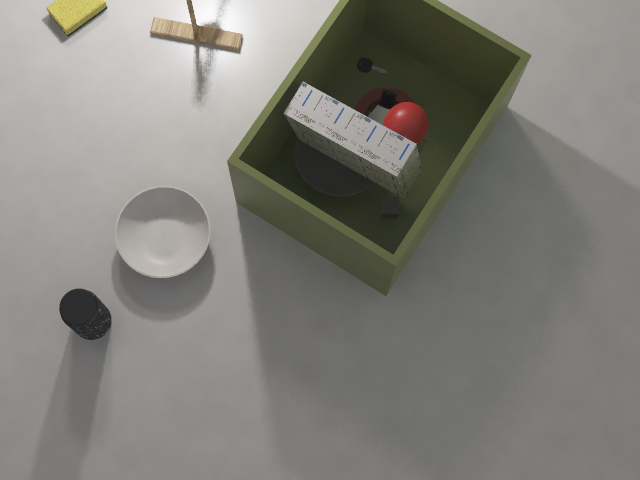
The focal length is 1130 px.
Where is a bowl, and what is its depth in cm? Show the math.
Position in the image: (162, 231)
Opposite edges: (115, 232), (210, 232)
Span in the image = 210 - 115 = 95 px
True span: about 15.7 cm
Depth = focal length * true span / span in the image = 1130 * 15.7 / 95 = 186.7 cm
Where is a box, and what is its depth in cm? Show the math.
Position in the image: (354, 139)
Opposite edges: (289, 103), (417, 175)
Span in the image = sqrt((417 - 289)^2 + (175 - 103)^2) = 147 px
True span: about 23.8 cm
Depth = focal length * true span / span in the image = 1130 * 23.8 / 147 = 183.0 cm
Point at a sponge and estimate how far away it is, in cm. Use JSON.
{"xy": [75, 13], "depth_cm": 196.8}
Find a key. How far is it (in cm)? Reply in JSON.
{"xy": [368, 66], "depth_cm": 197.0}
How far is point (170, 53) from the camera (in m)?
1.979
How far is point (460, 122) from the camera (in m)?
1.949
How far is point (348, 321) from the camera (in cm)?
186.3
